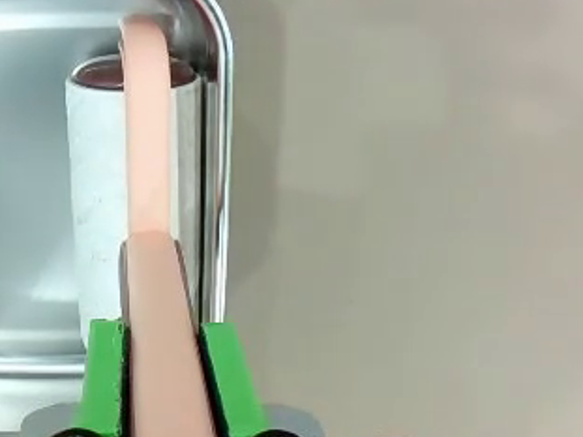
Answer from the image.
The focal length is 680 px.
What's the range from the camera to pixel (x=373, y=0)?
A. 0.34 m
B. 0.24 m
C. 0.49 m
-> B.
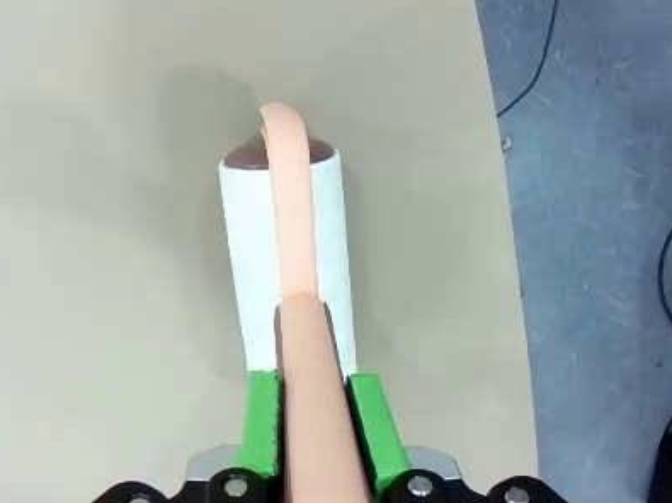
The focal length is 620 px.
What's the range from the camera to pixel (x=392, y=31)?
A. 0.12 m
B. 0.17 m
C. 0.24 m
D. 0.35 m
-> C.
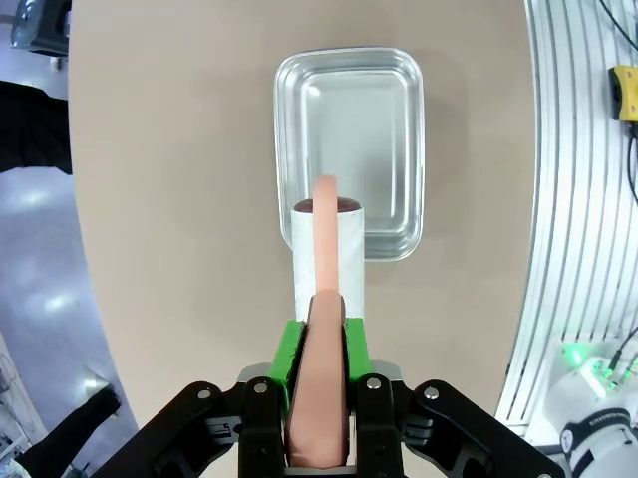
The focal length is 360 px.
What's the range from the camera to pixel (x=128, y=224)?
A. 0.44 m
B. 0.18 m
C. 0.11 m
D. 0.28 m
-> A.
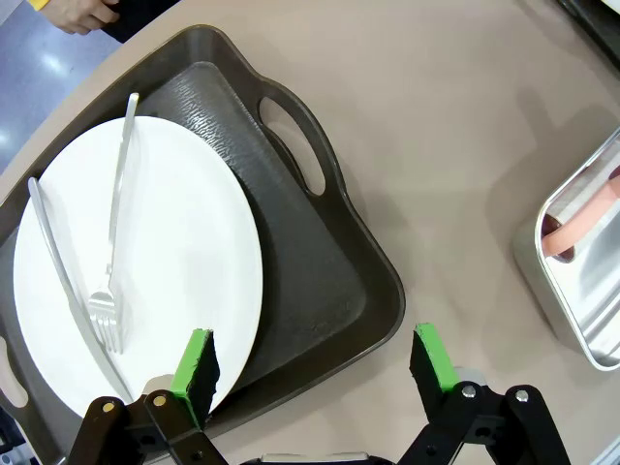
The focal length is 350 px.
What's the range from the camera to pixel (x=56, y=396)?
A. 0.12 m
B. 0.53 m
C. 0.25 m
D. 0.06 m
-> C.
